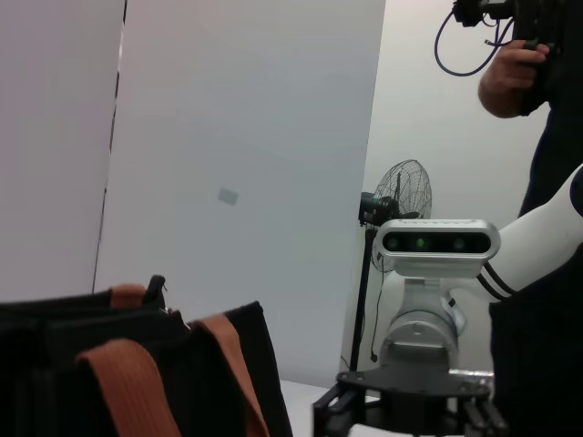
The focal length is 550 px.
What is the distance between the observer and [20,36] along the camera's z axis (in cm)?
67.8

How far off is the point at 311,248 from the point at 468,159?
202.4 cm

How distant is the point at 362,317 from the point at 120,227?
2.156m

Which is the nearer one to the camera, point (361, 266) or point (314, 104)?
point (314, 104)

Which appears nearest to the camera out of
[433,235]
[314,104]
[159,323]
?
[159,323]

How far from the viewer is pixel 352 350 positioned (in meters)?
2.916

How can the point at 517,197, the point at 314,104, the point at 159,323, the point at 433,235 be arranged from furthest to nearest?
the point at 517,197
the point at 314,104
the point at 433,235
the point at 159,323

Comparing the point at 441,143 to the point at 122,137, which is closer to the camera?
the point at 122,137

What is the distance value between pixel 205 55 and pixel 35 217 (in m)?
0.352

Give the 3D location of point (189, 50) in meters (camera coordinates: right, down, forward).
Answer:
(-0.150, -0.267, 0.874)

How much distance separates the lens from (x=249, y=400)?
307 mm

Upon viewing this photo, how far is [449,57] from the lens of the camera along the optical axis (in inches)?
103.51

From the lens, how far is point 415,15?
2691mm

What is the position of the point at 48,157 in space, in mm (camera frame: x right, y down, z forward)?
(-321, -87, 760)

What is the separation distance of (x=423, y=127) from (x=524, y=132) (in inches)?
17.93

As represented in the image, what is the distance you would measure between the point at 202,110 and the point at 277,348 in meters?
0.394

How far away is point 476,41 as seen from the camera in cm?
258.8

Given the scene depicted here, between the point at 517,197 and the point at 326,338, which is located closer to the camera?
the point at 326,338

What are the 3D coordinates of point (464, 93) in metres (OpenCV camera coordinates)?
(0.849, -0.608, 2.658)

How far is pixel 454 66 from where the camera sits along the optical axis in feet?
8.622

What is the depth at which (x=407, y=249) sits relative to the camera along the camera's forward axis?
1.521ft

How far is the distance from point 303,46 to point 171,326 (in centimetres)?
62.9

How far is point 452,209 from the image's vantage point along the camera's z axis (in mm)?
2694
